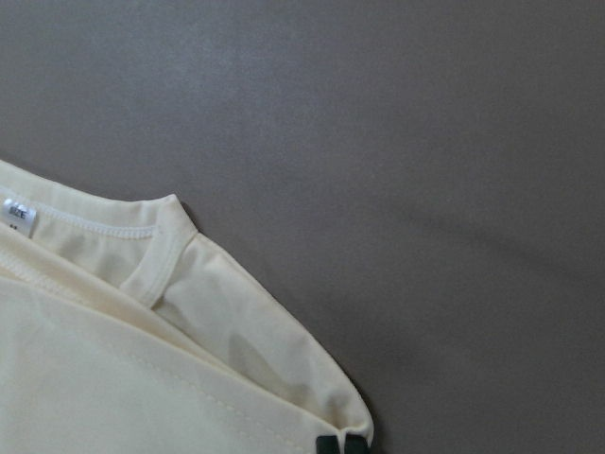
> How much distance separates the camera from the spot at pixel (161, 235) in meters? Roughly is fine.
About 0.18 metres
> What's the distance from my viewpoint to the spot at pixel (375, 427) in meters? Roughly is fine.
About 0.16 metres
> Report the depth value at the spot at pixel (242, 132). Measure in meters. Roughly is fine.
About 0.18 metres
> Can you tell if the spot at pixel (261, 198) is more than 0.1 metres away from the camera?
Yes
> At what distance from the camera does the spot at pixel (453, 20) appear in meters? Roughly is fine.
About 0.17 metres
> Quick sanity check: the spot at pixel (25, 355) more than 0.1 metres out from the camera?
Yes
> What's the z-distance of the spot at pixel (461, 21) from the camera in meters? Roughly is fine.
About 0.17 metres
